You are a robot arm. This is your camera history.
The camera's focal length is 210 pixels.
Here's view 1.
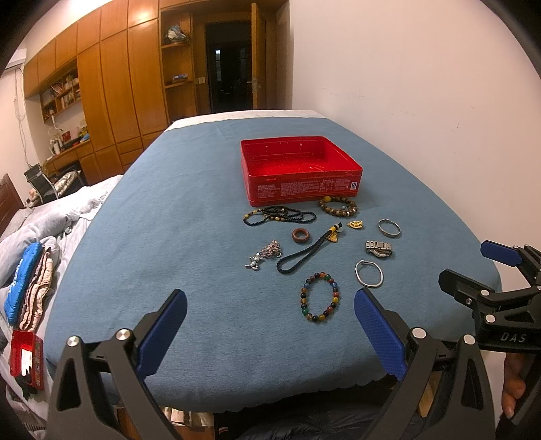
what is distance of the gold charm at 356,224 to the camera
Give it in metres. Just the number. 0.36
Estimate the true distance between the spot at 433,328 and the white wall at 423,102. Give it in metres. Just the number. 0.70
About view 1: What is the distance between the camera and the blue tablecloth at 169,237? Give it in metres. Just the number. 0.34
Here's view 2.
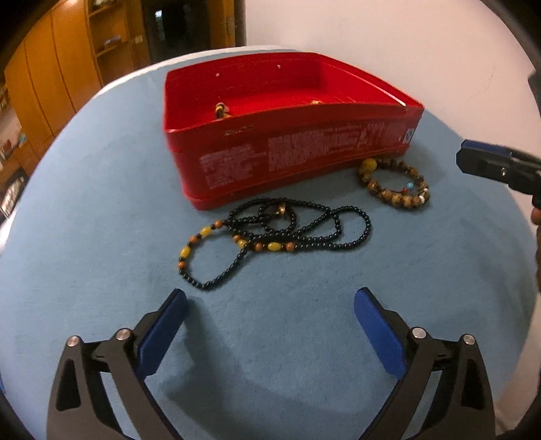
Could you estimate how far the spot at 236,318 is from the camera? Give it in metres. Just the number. 0.10
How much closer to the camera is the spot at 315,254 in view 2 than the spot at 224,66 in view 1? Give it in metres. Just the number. 2.94
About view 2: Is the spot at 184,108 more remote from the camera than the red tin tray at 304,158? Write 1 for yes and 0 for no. 1
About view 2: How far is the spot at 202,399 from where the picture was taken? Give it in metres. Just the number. 0.08
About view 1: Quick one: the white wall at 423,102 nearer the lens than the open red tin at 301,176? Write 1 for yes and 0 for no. 0
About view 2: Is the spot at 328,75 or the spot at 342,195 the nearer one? spot at 342,195
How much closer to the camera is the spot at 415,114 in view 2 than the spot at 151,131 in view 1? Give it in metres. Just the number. 1.69
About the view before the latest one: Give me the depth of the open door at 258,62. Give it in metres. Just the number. 1.96
